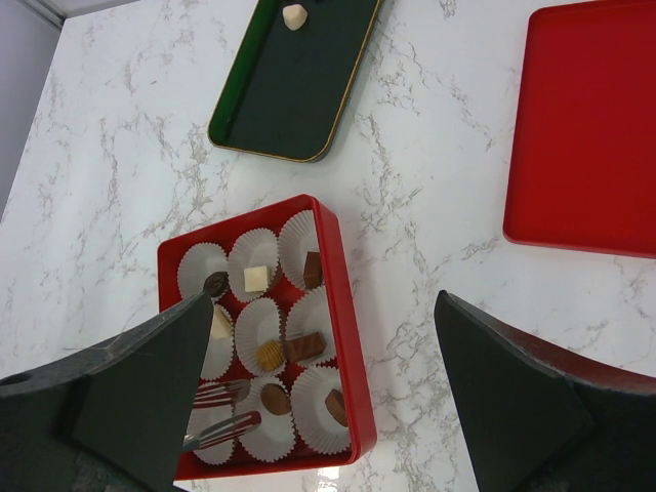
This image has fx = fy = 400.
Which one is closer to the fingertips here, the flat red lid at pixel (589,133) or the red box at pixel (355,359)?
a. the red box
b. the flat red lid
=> a
